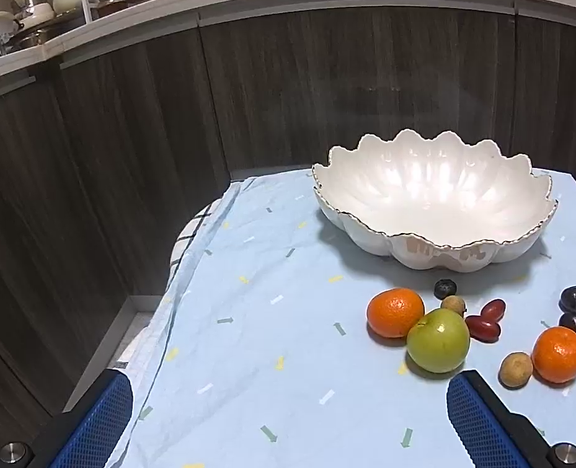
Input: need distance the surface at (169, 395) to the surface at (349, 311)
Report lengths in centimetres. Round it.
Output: Estimated: 17 cm.
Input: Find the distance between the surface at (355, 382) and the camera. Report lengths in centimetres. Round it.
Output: About 27 cm from the camera.
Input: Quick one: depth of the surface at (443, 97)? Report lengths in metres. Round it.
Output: 0.64 m from the camera.
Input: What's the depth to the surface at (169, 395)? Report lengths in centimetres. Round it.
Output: The surface at (169, 395) sits about 27 cm away.
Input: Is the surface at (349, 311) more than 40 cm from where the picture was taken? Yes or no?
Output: No
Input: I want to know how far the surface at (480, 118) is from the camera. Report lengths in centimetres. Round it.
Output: The depth is 65 cm.
